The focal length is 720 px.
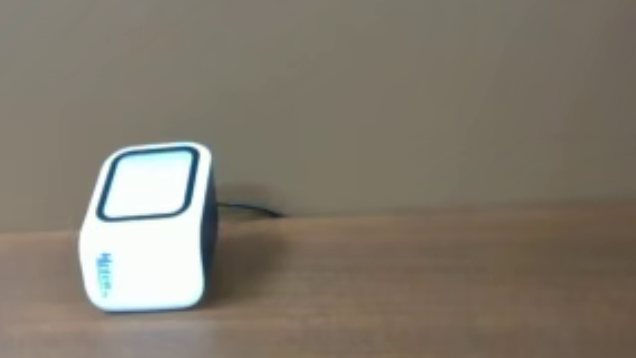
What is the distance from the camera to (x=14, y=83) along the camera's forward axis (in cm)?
62.0

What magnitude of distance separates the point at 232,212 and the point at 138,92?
0.134 metres

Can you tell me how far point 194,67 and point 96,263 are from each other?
7.56 inches

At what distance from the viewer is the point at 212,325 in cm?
48.4

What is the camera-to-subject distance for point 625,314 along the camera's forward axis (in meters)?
0.454

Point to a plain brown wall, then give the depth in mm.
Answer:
(445,21), 574 mm

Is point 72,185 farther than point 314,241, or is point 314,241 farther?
point 72,185

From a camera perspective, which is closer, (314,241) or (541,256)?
(541,256)

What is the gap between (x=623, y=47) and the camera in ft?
1.877

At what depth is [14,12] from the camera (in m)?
0.596

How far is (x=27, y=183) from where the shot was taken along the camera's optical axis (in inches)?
25.86

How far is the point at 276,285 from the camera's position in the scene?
0.530m

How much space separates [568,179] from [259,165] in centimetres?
25.8

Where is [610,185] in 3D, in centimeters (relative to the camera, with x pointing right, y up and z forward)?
(23.8, -0.7, 61.3)

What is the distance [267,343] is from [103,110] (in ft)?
0.922

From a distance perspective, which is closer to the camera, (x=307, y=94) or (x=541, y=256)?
(x=541, y=256)

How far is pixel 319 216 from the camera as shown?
63.6 centimetres

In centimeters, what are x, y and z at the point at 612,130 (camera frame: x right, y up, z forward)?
(23.2, 3.7, 59.6)
